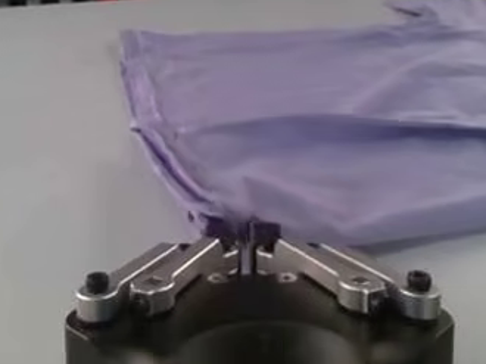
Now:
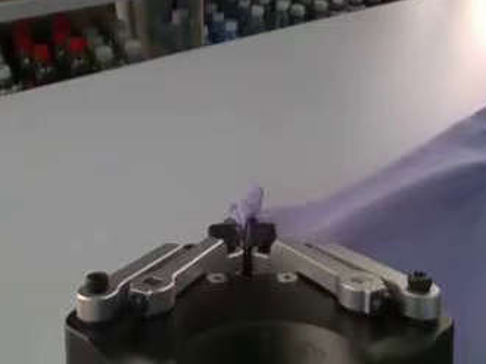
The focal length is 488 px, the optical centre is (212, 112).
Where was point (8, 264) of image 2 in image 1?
[22, 121]
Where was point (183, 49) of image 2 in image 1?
hidden
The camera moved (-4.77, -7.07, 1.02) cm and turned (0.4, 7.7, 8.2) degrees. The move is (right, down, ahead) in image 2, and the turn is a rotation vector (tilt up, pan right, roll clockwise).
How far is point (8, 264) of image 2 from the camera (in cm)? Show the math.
Same point in image 1: (22, 121)
Lens distortion: small
Without the rotation = (22, 121) rotated by (-0.4, -7.7, -8.2) degrees = (-54, 159)
Shift in y = 159 - 264 = -105 px
Pixels from centre = 159 - 112 = 47 px
Depth = (focal length × move down - pixels from centre × move ahead) / shift = (488 × (-7.07) - 47 × 1.02) / (-105) = (-3450.16 - 47.94) / (-105) = -3498.1 / (-105) = 33.3 cm
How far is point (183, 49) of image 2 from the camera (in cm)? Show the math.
Same point in image 1: hidden, so can't triangulate
Depth ≈ 109.4 cm
